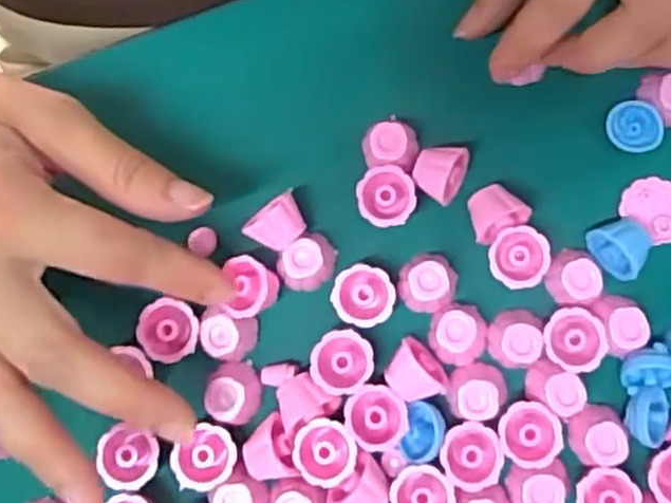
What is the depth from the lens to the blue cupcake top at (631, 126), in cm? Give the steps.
Edges: (604, 126), (665, 126)
True size across the line of sight ≈ 2.2 cm
Size in pixels = 665 − 604 = 61 px
Focal length ≈ 770 px
Distance from the camera = focal length × true size / size in pixels = 770 × 2.2 / 61 = 27.8 cm
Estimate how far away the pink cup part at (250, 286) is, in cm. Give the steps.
Edges: (249, 254), (249, 318)
True size across the line of sight ≈ 2.2 cm
Size in pixels = 318 − 254 = 64 px
Distance from the camera = focal length × true size / size in pixels = 770 × 2.2 / 64 = 26.5 cm
